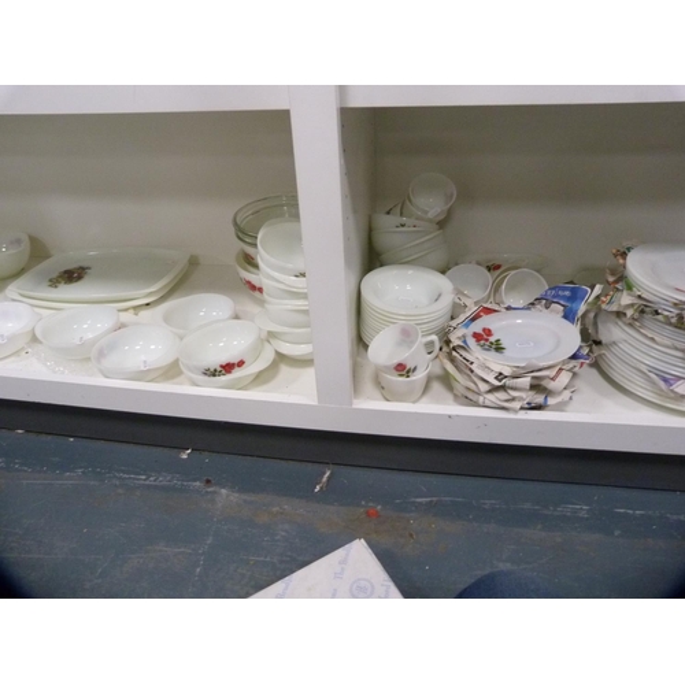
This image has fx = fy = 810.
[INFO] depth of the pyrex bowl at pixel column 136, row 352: 4.6ft
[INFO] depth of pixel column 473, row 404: 4.1ft
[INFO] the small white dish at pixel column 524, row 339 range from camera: 4.1ft
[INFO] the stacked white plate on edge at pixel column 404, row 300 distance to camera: 4.5ft
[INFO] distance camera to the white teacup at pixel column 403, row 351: 4.2ft
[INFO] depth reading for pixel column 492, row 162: 4.6ft
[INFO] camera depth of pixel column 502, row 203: 4.7ft
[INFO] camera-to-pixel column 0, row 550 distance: 4.2ft
